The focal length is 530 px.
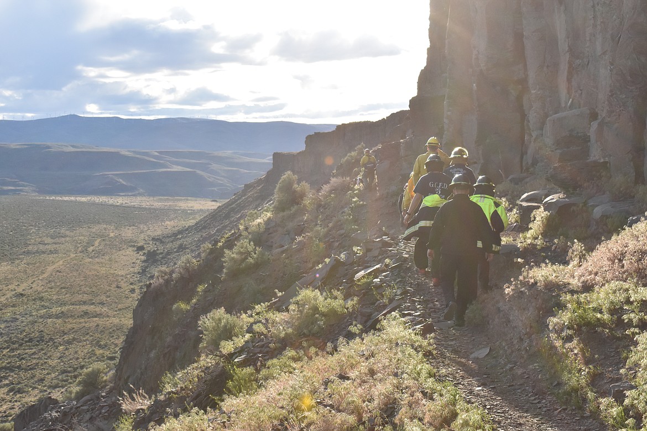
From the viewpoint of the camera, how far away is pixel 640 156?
37.1 ft

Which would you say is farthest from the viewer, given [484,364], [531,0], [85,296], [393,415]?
[85,296]

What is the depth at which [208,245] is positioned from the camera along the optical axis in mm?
30344

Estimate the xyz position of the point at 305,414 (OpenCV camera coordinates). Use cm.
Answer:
(-18, 201, 538)

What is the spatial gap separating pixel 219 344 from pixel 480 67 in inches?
534

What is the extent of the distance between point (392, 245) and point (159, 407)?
634 centimetres

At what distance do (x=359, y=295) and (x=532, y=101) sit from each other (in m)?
10.4

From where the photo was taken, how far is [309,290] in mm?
11133

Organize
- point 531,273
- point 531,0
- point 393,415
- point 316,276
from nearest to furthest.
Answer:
point 393,415 < point 531,273 < point 316,276 < point 531,0

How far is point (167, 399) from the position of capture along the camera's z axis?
9.85 m

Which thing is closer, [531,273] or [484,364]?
[484,364]

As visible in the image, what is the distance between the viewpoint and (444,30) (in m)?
28.2

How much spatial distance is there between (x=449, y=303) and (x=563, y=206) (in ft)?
13.8

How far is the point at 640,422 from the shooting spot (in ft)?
13.3

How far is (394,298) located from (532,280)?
2490 millimetres

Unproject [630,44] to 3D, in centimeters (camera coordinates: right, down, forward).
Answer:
(654, -364, 1133)

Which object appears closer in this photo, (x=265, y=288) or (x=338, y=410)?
(x=338, y=410)

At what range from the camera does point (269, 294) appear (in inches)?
702

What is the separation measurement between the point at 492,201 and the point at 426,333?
258 cm

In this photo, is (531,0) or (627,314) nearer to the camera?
(627,314)

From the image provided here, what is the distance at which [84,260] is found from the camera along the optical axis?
201ft

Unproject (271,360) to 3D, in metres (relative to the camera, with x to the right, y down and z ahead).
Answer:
(-0.82, 2.32, 8.49)

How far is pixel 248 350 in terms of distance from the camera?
10.0 meters
